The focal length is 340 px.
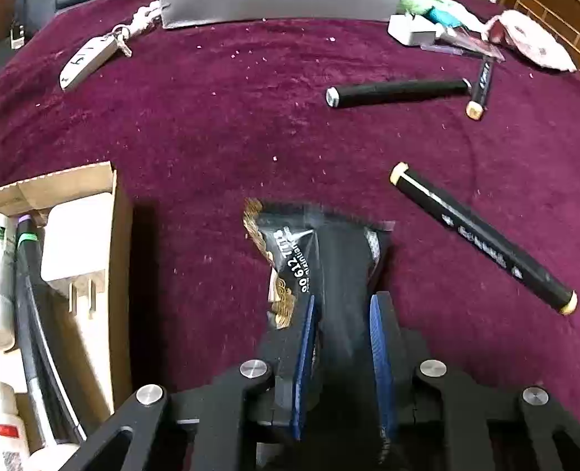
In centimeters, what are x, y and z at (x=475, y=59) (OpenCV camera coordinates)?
(21.6, -21.1, 32.4)

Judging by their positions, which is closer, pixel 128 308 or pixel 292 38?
pixel 128 308

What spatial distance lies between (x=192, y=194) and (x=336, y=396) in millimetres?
151

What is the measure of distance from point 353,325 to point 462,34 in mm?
406

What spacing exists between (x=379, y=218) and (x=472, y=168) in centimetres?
9.4

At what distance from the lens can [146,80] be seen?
275mm

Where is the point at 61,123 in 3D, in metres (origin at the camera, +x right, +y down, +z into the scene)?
(-0.211, -0.096, 0.247)

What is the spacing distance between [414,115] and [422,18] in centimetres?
17.7

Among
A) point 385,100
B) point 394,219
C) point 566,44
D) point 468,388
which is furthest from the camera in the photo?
point 566,44

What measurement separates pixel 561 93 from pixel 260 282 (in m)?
0.430

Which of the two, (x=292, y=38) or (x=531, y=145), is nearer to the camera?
(x=531, y=145)

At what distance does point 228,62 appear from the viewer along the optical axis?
29.1 cm

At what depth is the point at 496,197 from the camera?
0.686 ft

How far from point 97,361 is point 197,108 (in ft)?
0.640

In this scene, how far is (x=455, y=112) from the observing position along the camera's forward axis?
259 mm

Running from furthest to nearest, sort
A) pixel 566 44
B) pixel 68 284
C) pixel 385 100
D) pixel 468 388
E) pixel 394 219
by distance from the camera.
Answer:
pixel 566 44
pixel 385 100
pixel 394 219
pixel 68 284
pixel 468 388

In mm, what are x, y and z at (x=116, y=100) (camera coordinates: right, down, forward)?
(-159, -115, 260)

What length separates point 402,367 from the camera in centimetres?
7.5

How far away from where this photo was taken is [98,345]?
15.0 centimetres

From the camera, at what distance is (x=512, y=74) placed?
1.027 feet

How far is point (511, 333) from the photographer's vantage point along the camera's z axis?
0.156 m

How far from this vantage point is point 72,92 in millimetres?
270

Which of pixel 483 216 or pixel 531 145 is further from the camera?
pixel 531 145
